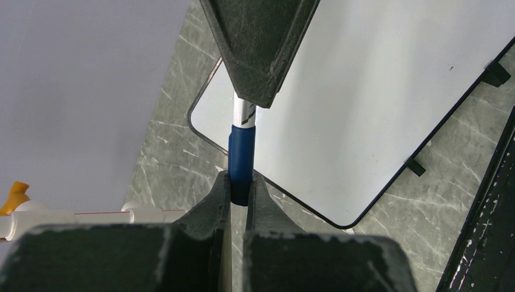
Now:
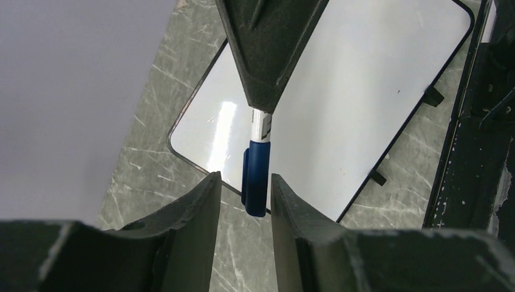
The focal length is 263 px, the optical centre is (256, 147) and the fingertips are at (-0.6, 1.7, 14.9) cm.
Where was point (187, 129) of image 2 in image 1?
[208, 107]
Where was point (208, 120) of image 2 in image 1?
[230, 97]
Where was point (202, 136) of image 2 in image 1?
[222, 115]
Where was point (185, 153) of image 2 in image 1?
[205, 132]
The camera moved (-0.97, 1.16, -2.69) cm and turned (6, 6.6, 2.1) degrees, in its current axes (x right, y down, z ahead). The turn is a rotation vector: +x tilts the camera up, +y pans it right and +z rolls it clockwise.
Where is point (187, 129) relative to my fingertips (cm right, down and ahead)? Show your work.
Match in image 1: (208, 107)
Lens distortion: small, but the shift is too small to rely on once the turn is undone
Depth by eye ≈ 39.3 cm
Right of the camera = (x − centre x) × depth ÷ focal length = (187 − 256) × 39.3 ÷ 263 = -10.3 cm
Down from the camera = (y − centre y) × depth ÷ focal length = (129 − 147) × 39.3 ÷ 263 = -2.7 cm
Offset = (right, down, depth) − fingertips = (-10.3, -2.7, 39.3) − (-0.6, 1.7, 14.9) = (-9.7, -4.4, 24.4) cm
Would closing now pinch that exact spot? no
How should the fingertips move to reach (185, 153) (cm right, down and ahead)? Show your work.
Match in image 1: (205, 132)
Lens distortion: small
With the camera's turn undone = (205, 132) rotated by (-6, -6.6, -2.1) degrees = (173, 162)
Disparity in x = 173 − 185 = -12 px
Pixels from centre = 173 − 256 = -83 px
Depth = (focal length × move right − pixels from centre × move ahead) ÷ disparity = (263 × (-0.97) − (-83) × (-2.69)) ÷ (-12) = (-255.11 − 223.27) ÷ (-12) = -478.38 ÷ (-12) = 39.9 cm
Right of the camera = (x − centre x) × depth ÷ focal length = (185 − 256) × 39.9 ÷ 263 = -10.8 cm
Down from the camera = (y − centre y) × depth ÷ focal length = (153 − 147) × 39.9 ÷ 263 = 0.9 cm
Offset = (right, down, depth) − fingertips = (-10.8, 0.9, 39.9) − (-0.6, 1.7, 14.9) = (-10.2, -0.8, 25.0) cm
Would closing now pinch that exact spot? no
